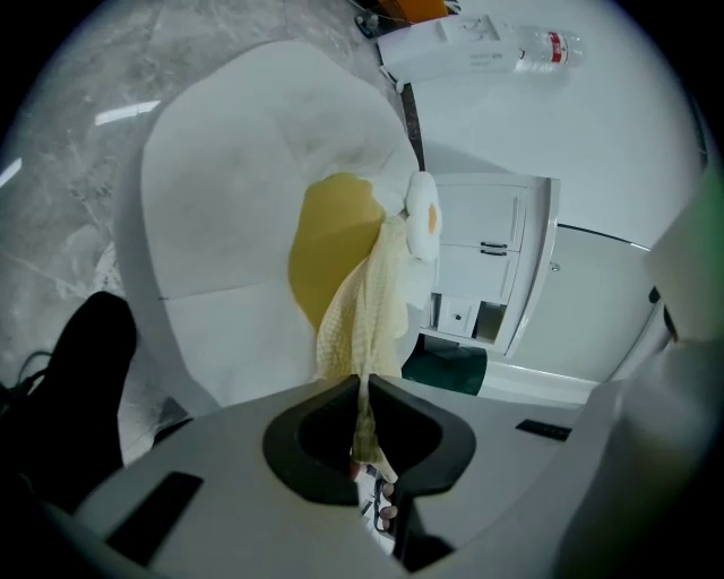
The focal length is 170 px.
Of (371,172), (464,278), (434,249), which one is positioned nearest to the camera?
(371,172)

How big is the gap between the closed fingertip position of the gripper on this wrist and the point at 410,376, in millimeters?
1596

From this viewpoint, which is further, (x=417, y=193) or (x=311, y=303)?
(x=417, y=193)

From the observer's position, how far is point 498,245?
66.0cm

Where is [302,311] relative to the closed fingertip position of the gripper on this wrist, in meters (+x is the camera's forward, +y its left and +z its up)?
(0.116, 0.089, 0.028)

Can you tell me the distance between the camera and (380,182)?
394 millimetres

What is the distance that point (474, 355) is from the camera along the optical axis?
1.22 meters

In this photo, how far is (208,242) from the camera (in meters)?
0.12

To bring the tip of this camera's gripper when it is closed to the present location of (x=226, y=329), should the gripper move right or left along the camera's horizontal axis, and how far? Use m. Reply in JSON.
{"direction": "left", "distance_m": 0.142}

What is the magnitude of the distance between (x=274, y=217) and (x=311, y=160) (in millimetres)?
90

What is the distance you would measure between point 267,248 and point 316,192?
101mm

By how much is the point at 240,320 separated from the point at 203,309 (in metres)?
0.04

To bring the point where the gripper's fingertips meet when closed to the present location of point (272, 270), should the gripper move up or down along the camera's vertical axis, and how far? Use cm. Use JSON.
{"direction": "up", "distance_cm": 7.8}

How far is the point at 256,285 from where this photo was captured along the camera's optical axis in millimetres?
165

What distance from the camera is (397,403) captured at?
7.6cm

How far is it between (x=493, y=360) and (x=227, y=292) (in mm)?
2321

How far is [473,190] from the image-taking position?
61.3 centimetres

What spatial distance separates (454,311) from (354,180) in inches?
36.99

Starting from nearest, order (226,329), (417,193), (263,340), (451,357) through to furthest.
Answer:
1. (226,329)
2. (263,340)
3. (417,193)
4. (451,357)

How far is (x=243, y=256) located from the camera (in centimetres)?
14.9

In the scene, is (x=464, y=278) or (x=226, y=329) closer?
(x=226, y=329)

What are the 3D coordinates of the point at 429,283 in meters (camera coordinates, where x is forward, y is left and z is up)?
(0.744, -0.306, 0.044)

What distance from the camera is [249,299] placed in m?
0.16

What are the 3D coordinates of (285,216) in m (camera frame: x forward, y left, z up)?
(0.177, 0.087, 0.088)

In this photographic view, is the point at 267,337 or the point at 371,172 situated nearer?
the point at 267,337

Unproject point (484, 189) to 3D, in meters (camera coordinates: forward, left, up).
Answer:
(0.584, -0.535, 0.452)

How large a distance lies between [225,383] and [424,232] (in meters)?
0.61
